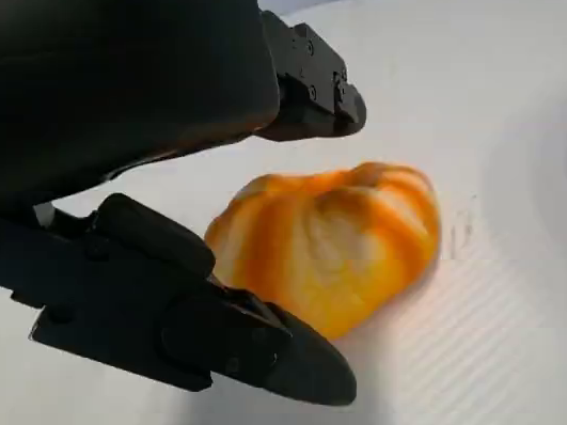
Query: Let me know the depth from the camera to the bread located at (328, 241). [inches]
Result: 6.4 in, roughly.
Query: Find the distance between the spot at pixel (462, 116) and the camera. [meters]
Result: Its depth is about 0.247 m.
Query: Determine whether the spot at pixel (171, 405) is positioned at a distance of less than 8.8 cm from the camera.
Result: No
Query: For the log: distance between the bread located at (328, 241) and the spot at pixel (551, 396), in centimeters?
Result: About 9.1 cm.
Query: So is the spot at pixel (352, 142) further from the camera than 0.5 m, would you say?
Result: No
